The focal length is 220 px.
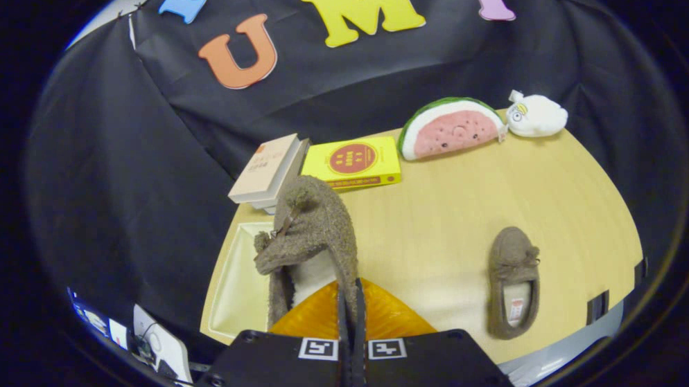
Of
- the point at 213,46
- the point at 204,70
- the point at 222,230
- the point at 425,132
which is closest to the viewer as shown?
the point at 425,132

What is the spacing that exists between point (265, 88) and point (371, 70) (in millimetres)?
416

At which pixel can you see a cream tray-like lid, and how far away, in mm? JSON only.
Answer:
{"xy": [237, 282], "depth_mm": 366}

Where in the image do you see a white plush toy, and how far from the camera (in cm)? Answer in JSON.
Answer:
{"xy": [538, 115], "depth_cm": 40.1}

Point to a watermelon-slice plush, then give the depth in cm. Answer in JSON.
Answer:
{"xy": [452, 129], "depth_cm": 50.0}

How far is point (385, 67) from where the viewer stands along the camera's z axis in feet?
2.156

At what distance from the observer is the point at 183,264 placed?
0.821 metres

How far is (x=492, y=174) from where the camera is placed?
472mm

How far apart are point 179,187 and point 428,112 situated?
1080 millimetres

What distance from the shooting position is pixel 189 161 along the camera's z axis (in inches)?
34.58

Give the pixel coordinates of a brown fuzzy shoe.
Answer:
(314, 233)

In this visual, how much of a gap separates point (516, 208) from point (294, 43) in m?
0.890

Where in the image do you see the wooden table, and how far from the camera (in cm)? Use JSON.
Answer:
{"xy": [448, 205], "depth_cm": 46.0}

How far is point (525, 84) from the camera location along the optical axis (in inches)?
22.81

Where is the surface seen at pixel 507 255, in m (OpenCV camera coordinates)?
(0.262, 0.122, 0.280)

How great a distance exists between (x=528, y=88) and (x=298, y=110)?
3.280ft

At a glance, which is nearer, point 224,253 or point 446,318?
point 446,318

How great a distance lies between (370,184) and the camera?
0.575 m

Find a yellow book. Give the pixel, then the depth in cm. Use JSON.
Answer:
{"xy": [352, 163], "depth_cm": 59.5}

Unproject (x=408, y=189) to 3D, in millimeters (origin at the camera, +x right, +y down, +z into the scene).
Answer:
(158, -11, 539)

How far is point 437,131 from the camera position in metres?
0.511

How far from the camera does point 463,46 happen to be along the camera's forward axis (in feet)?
1.742

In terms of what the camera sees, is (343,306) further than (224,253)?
No
